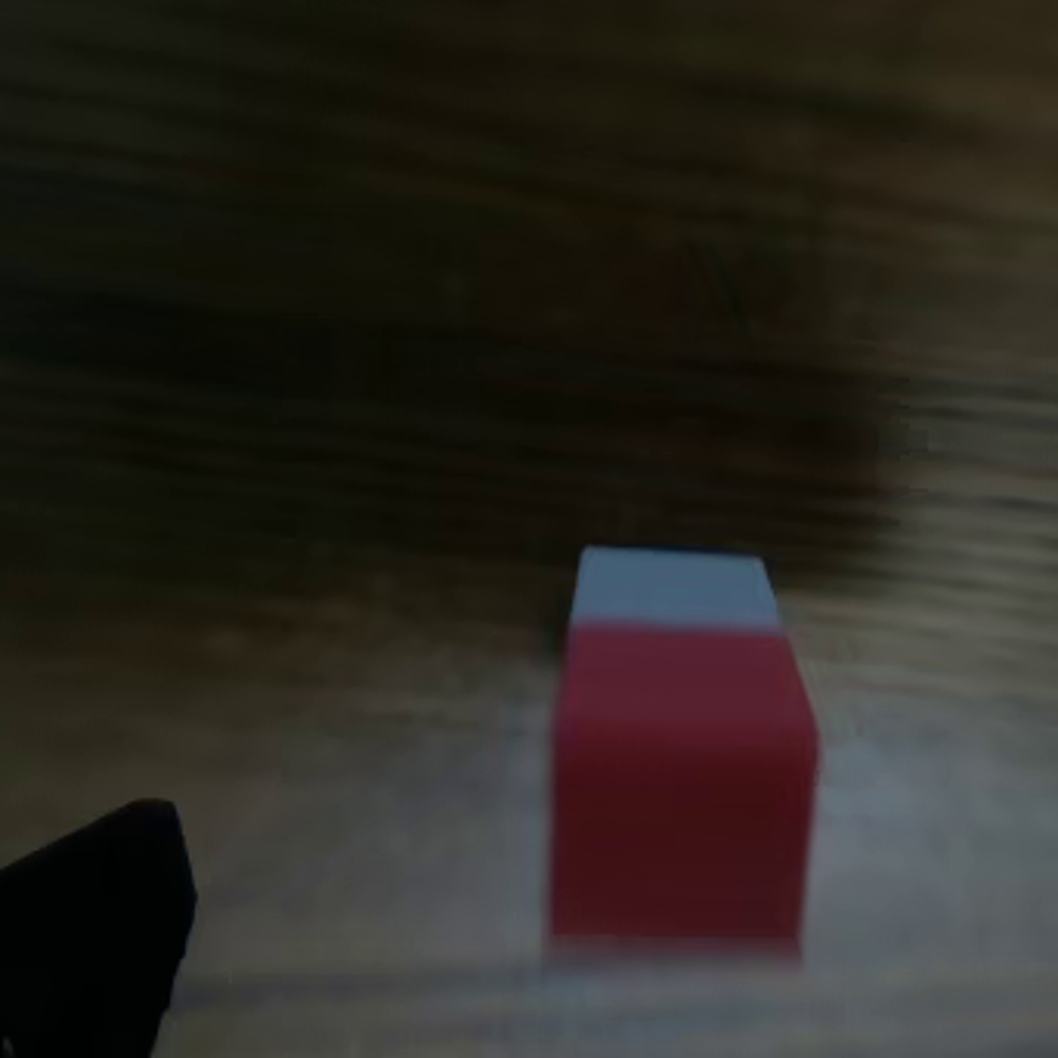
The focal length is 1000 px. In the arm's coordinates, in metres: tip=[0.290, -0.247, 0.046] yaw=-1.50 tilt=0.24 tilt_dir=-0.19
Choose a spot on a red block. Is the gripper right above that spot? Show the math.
Red block: at (688, 747)
Where the gripper would land: (646, 659)
Offset right in the picture: about 0.002 m
Offset up in the picture: about 0.014 m (as if seen from straight overhead; perspective puts the point's pixel below the landing spot)
Picture right, in the arm's axes = (cos(yaw), sin(yaw)) = (cos(-1.50), sin(-1.50)) = (0.071, -0.997)
Picture up, in the arm's axes = (-sin(yaw), cos(yaw)) = (0.997, 0.071)
Move = offset right * picture right + offset up * picture up = 0.002 * (0.071, -0.997) + 0.014 * (0.997, 0.071) = (0.014, -0.001) m
Target = tip + move = (0.290, -0.247) + (0.014, -0.001) = (0.304, -0.248) m
Length of the move = sqrt(0.014^2 + (-0.001)^2) = 0.014 m
Lined up (within 0.02 m)? 0.014 < 0.02, so yes
